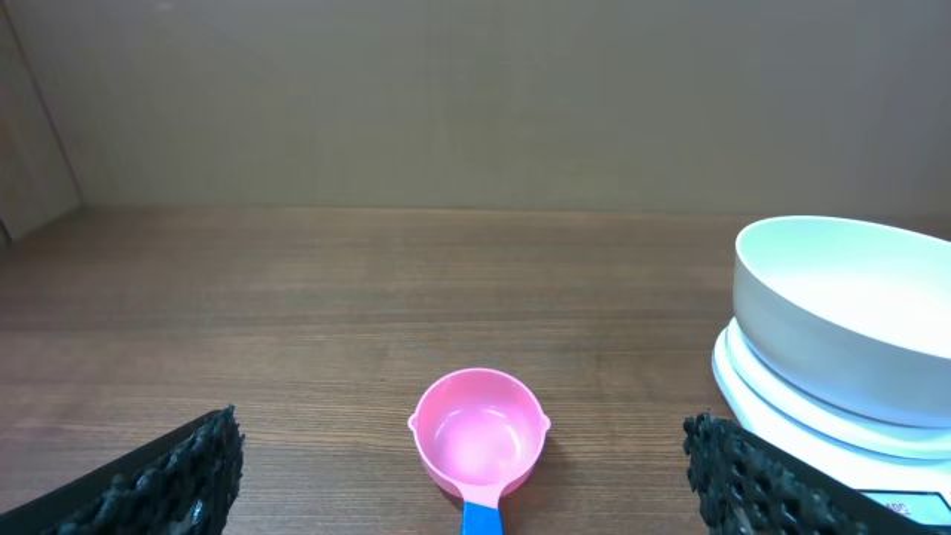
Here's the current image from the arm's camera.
required lateral move for the bowl at pixel (840, 280): Right.
required lateral move for the scale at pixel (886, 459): Right.
approach-axis distance from the jaw tips to the bowl at pixel (840, 280): 245mm.
lateral gap from the jaws to the pink plastic scoop: 3mm to the right.
the pink plastic scoop z distance from camera: 301mm.
the scale along-axis offset from fingertips: 120mm.
